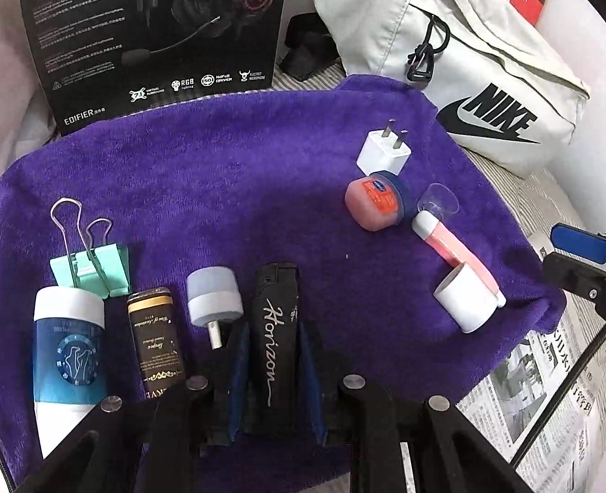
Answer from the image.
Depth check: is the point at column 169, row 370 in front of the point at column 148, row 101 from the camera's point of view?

yes

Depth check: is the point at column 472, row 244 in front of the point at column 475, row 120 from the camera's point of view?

yes

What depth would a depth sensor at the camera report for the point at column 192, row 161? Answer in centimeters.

16.8 centimeters

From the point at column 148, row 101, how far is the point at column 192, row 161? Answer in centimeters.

9.9 centimeters

